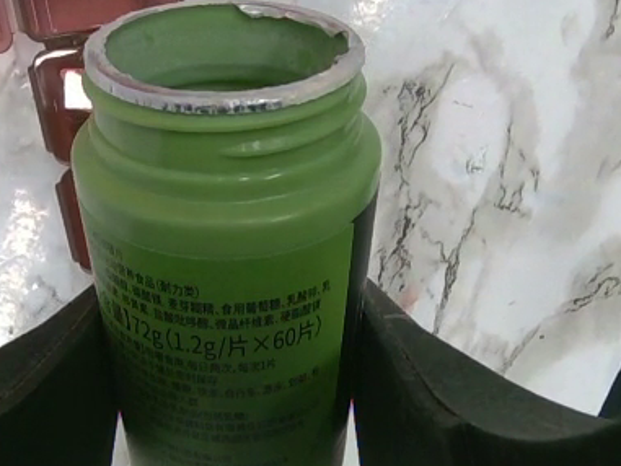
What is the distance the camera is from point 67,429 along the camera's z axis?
0.323 feet

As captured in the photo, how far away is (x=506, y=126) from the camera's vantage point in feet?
0.663

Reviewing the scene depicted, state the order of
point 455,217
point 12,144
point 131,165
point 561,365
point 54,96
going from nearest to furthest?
point 131,165
point 54,96
point 12,144
point 455,217
point 561,365

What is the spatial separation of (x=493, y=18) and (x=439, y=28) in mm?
17

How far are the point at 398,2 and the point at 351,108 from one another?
0.108 metres

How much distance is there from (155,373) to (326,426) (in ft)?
0.114

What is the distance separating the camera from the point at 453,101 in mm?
196

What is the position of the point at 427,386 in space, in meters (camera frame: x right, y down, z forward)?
(0.015, 0.020, 0.086)

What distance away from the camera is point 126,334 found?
0.342 ft

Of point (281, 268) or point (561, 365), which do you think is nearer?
point (281, 268)

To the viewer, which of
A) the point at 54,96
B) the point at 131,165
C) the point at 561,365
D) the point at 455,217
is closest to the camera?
the point at 131,165

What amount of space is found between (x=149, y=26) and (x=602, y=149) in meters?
0.164

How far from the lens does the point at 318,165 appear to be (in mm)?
88

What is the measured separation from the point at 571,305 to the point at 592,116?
0.064 m

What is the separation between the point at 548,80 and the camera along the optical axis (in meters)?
0.202

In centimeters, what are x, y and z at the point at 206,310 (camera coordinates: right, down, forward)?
(-1.5, 1.1, 9.3)

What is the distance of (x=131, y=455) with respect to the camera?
0.128m

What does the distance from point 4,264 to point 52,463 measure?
0.327 ft

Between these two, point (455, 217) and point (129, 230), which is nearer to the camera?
point (129, 230)

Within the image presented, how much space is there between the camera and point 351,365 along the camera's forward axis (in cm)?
12.1

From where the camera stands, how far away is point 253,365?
0.101 meters

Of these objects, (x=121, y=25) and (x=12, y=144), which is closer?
(x=121, y=25)

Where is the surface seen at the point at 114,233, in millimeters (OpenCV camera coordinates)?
(-28, 0, 91)
